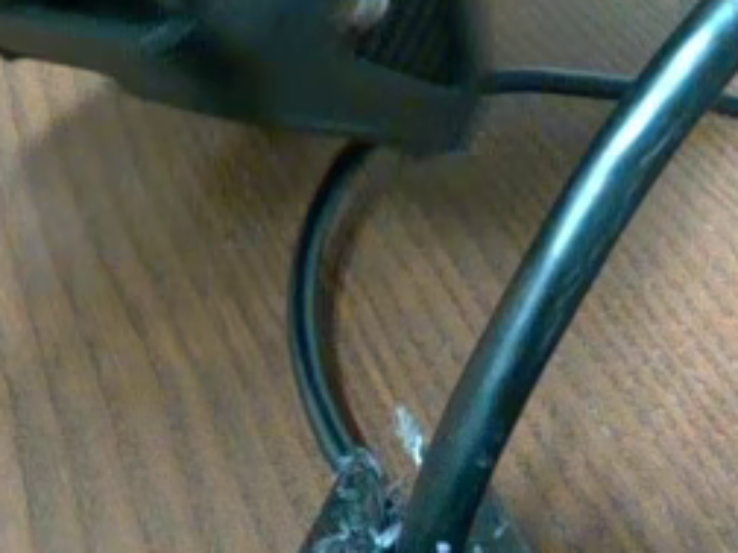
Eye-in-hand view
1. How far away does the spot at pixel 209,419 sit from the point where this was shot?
14.5 centimetres
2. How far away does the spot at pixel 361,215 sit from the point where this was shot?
16.9 centimetres
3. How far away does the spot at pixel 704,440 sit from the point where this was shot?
14.2 centimetres
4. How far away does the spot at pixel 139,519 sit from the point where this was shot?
13.6 centimetres
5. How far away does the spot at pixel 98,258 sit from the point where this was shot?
16.3 centimetres
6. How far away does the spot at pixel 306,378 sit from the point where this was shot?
14.8 centimetres
